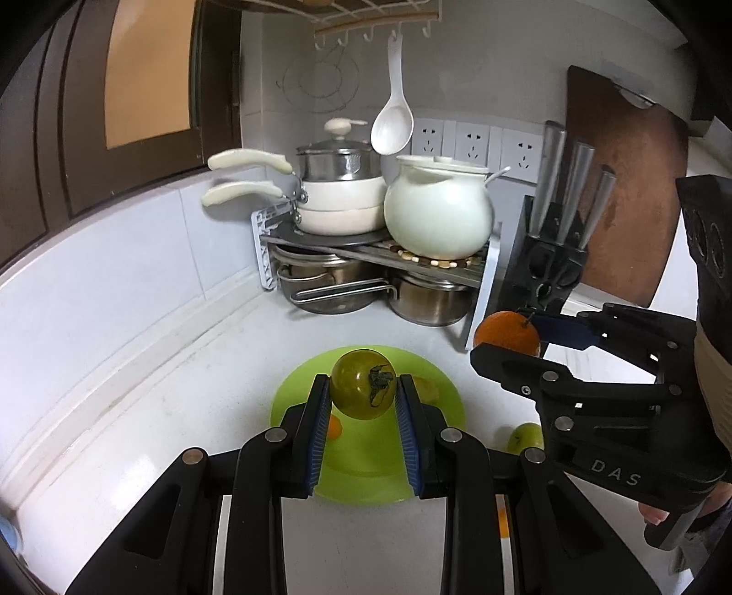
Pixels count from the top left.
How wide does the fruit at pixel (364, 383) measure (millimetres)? About 26 millimeters
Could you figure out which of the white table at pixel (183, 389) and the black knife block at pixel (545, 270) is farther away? The white table
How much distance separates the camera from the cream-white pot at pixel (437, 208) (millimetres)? About 308 millimeters
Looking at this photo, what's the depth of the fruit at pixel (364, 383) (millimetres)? About 104 millimeters
